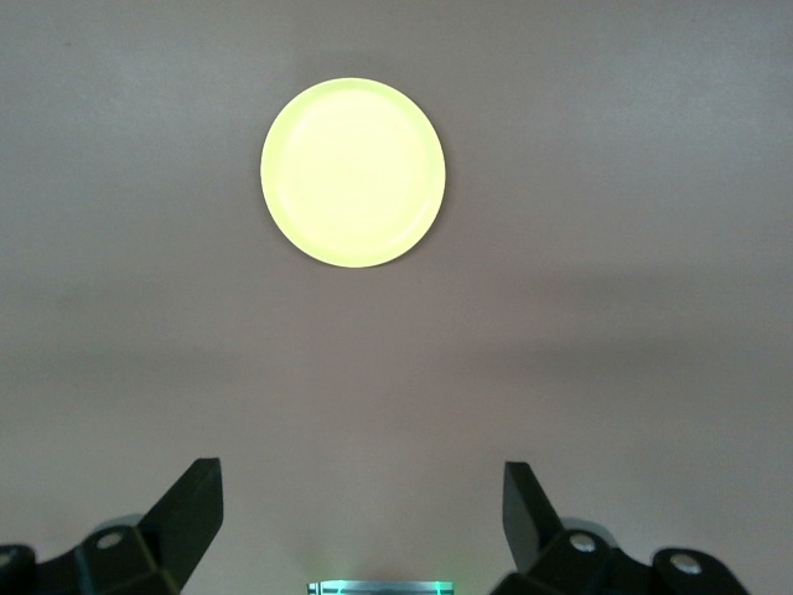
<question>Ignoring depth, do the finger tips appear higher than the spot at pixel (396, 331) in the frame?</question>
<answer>no</answer>
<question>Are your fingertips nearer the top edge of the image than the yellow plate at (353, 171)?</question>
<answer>no</answer>
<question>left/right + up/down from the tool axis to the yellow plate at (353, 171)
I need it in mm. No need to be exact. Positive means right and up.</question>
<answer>-33, 152</answer>
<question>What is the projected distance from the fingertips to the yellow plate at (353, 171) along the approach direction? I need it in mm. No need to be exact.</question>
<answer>351</answer>
